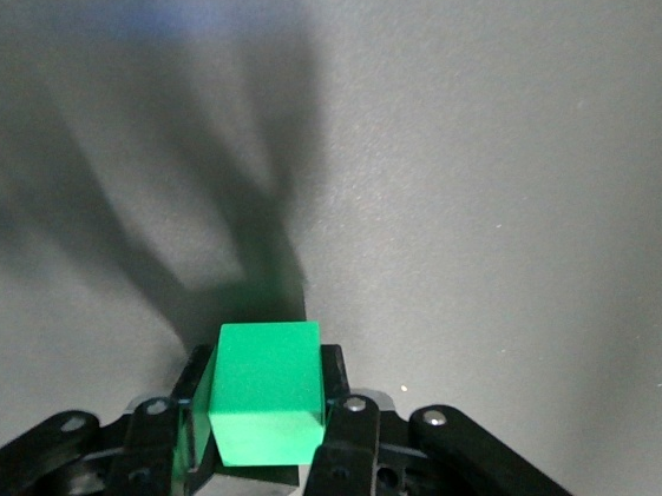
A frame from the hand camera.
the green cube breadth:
32 millimetres.
